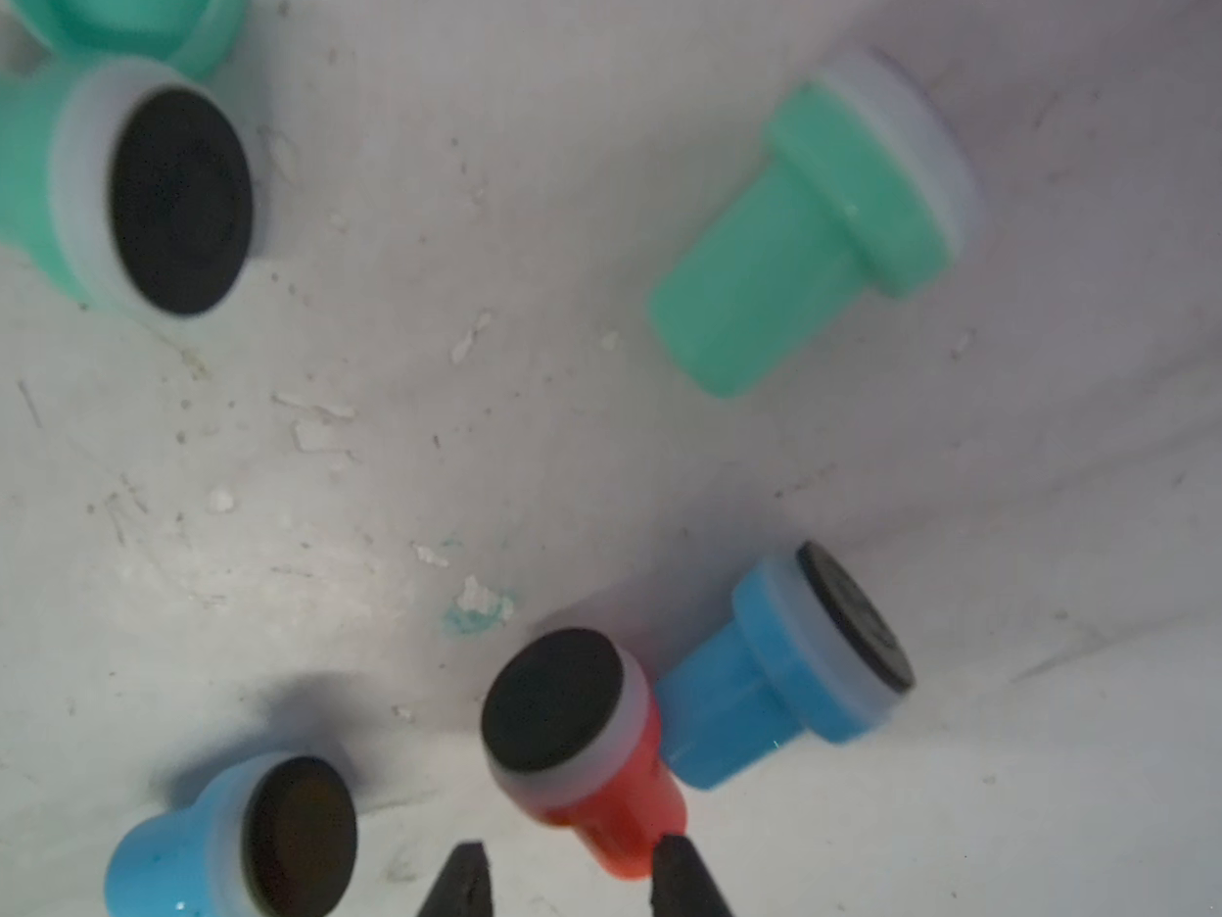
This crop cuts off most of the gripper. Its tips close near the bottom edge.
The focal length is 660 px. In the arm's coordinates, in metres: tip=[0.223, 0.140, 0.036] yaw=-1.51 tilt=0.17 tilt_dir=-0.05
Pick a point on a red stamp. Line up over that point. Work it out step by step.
Red stamp: pixel (579, 740)
Where the gripper would land: (570, 853)
Gap right in the image ≈ 0.000 m
Gap up in the image ≈ 0.019 m
Image right, in the arm's axes = (cos(yaw), sin(yaw)) = (cos(-1.51), sin(-1.51)) = (0.061, -0.998)
Image up, in the arm's axes = (-sin(yaw), cos(yaw)) = (0.998, 0.061)
Move = gap right × image right + gap up × image up = 0.000 × (0.061, -0.998) + 0.019 × (0.998, 0.061) = (0.019, 0.001) m
New position = tip + move = (0.223, 0.140) + (0.019, 0.001) = (0.242, 0.141) m
Length of the move = √(0.019² + 0.001²) = 0.019 m
Lined up before the move (within 0.02 m)? 0.019 < 0.02, so yes
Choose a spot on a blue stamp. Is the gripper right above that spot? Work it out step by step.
Blue stamp: pixel (790, 680)
Where the gripper would land: (570, 853)
Gap right in the image ≈ 0.029 m
Gap up in the image ≈ 0.029 m
Image right, in the arm's axes = (cos(yaw), sin(yaw)) = (cos(-1.51), sin(-1.51)) = (0.061, -0.998)
Image up, in the arm's axes = (-sin(yaw), cos(yaw)) = (0.998, 0.061)
Move = gap right × image right + gap up × image up = 0.029 × (0.061, -0.998) + 0.029 × (0.998, 0.061) = (0.031, -0.027) m
New position = tip + move = (0.223, 0.140) + (0.031, -0.027) = (0.254, 0.113) m
Length of the move = √(0.031² + (-0.027)²) = 0.041 m
Lined up (within 0.02 m)? 0.041 ≥ 0.02, so no
